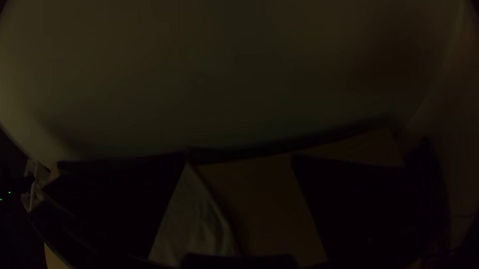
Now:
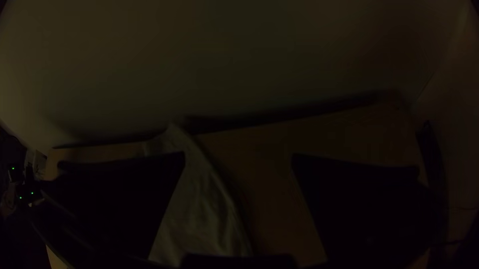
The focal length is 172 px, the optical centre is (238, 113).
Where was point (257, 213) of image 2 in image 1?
[249, 235]
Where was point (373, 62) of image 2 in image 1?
[360, 97]
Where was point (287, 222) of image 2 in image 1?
[275, 242]
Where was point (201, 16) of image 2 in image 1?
[200, 70]
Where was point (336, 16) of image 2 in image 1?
[320, 63]
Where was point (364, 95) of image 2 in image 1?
[352, 126]
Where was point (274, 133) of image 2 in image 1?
[265, 165]
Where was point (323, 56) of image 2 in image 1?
[309, 98]
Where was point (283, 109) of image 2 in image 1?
[275, 143]
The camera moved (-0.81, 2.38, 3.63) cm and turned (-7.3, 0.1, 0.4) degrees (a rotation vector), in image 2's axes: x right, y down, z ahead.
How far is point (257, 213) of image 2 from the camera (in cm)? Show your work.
Match in image 1: (249, 235)
Lens distortion: too large to triangulate
Depth by eye ≈ 20.7 cm
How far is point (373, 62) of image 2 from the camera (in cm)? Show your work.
Match in image 1: (360, 97)
Lens distortion: too large to triangulate
Depth by eye ≈ 22.0 cm
